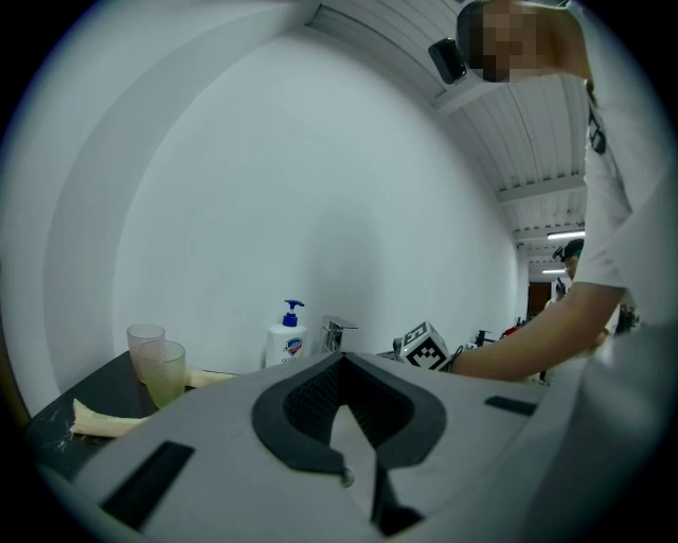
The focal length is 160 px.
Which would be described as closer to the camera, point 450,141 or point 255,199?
point 255,199

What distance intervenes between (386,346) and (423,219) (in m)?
0.547

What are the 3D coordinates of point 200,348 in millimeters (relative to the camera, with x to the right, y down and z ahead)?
(-320, 177, 278)

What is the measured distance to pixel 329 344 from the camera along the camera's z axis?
0.342m

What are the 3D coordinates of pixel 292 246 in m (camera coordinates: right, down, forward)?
(-0.117, -0.062, 0.389)

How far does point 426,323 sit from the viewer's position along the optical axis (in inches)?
10.60

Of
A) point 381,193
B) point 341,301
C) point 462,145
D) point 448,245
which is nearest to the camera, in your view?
point 341,301

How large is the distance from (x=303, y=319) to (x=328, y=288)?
0.347 ft

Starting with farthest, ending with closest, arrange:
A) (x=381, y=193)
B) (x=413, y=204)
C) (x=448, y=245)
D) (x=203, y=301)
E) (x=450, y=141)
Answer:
1. (x=450, y=141)
2. (x=448, y=245)
3. (x=413, y=204)
4. (x=381, y=193)
5. (x=203, y=301)

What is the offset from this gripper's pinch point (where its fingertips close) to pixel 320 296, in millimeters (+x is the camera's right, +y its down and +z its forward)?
(-59, 13, 311)

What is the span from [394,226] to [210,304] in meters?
0.599

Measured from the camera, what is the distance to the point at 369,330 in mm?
492

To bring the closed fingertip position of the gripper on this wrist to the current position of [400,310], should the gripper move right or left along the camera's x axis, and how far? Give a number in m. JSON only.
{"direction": "right", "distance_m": 0.217}

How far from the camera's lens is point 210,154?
0.282 meters

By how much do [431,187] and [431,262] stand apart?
396mm

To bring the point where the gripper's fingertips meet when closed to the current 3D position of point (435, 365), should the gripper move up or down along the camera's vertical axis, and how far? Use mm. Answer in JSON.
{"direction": "down", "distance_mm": 98}

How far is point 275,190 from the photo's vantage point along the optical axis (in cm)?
36.8

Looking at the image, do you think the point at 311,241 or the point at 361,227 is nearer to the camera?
the point at 311,241

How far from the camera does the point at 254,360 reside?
1.104 feet

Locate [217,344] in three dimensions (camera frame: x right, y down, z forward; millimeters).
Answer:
(-282, 168, 298)

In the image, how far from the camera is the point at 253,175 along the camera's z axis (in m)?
0.340

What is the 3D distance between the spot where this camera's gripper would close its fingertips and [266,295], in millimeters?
307

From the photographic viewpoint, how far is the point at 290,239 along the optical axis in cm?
38.6

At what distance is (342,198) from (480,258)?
120.3 cm

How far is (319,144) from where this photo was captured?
1.384ft

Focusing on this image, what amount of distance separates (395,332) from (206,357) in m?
0.581

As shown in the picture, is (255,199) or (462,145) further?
(462,145)
